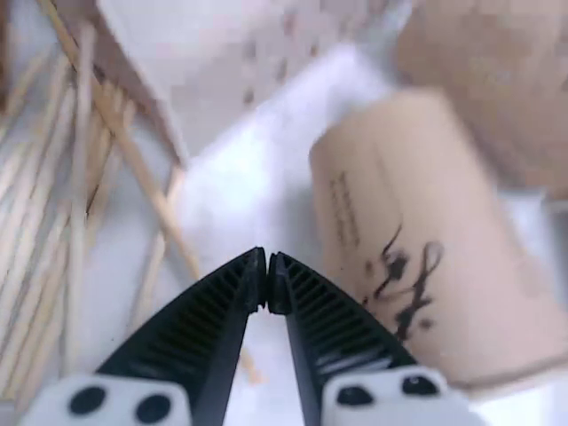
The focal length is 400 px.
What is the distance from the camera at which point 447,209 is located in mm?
112

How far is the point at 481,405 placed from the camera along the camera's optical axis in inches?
6.39

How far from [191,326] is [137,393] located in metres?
0.024

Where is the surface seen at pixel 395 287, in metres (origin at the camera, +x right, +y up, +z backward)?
(0.029, -0.021, -0.112)

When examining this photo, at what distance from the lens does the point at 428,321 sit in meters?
0.106

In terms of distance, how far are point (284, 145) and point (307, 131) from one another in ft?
0.040

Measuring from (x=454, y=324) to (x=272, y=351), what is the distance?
0.264 feet

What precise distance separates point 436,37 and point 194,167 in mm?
112

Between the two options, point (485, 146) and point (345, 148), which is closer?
point (345, 148)

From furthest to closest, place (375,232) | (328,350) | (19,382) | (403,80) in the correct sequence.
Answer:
1. (403,80)
2. (19,382)
3. (375,232)
4. (328,350)

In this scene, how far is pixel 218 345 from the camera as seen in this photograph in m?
0.092

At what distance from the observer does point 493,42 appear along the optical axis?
0.466ft

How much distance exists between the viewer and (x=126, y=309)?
16.1cm

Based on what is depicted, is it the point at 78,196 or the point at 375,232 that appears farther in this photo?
the point at 78,196

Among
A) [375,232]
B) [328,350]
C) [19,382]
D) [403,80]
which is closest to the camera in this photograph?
[328,350]

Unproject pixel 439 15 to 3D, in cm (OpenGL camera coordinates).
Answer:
(5.6, 7.5, -15.3)

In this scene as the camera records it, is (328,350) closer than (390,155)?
Yes

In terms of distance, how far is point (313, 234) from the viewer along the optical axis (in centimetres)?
17.2

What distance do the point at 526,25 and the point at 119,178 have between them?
0.534ft

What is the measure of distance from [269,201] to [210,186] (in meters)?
0.026

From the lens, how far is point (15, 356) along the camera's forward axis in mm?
153

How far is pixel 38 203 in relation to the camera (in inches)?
6.39

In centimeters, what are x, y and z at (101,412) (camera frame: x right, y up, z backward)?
(-3.3, -3.4, -6.9)
